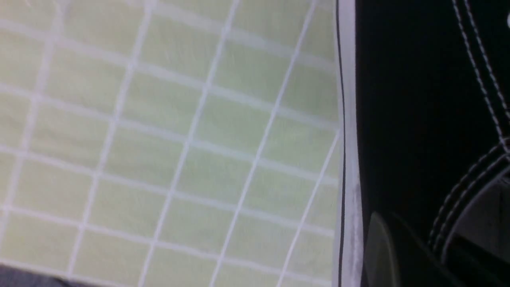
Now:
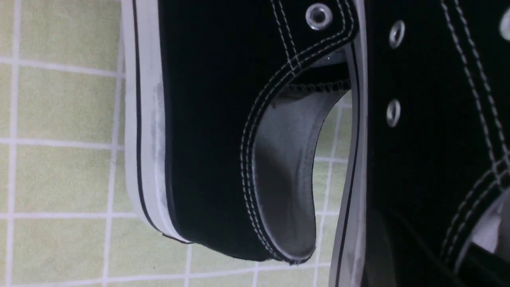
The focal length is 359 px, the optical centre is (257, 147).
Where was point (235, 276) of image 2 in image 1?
out of view
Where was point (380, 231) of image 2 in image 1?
on the gripper
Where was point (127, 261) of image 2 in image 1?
out of view
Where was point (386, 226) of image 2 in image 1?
on the gripper
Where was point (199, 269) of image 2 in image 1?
out of view
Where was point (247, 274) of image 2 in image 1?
out of view
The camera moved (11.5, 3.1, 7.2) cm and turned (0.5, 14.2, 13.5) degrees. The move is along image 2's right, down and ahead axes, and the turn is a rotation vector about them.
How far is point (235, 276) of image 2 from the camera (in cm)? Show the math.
Same point in image 1: out of view, so can't triangulate
Depth ~ 25.1 cm
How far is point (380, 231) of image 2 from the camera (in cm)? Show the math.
Same point in image 1: it moves with the camera, so can't triangulate
Depth ~ 10.4 cm
